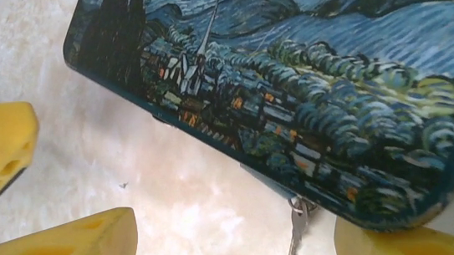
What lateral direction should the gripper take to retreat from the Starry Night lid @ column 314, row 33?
Left
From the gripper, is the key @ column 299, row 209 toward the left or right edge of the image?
Right
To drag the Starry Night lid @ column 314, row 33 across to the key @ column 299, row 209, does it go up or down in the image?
Down
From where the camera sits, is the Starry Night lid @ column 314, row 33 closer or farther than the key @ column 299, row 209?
Closer
